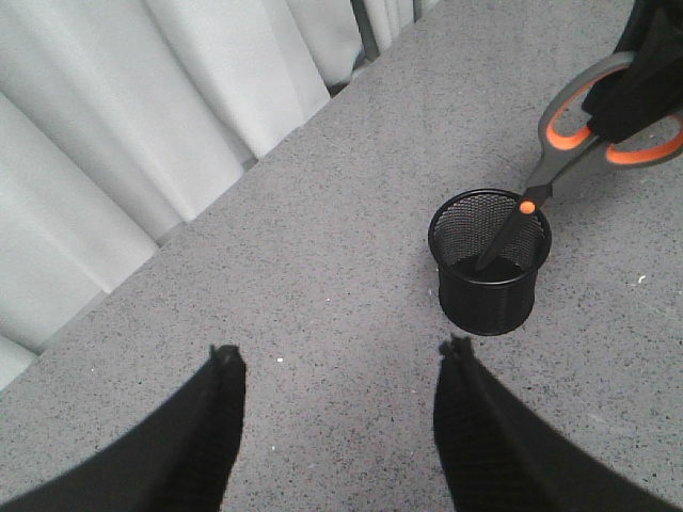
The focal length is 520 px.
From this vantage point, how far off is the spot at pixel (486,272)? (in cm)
~47.3 cm

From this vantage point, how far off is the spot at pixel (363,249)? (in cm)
~53.3 cm

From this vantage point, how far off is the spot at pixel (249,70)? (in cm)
~54.6 cm

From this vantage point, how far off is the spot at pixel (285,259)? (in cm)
~54.2 cm

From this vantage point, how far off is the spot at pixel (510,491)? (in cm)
~7.4 cm

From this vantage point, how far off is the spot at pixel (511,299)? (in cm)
~39.6 cm

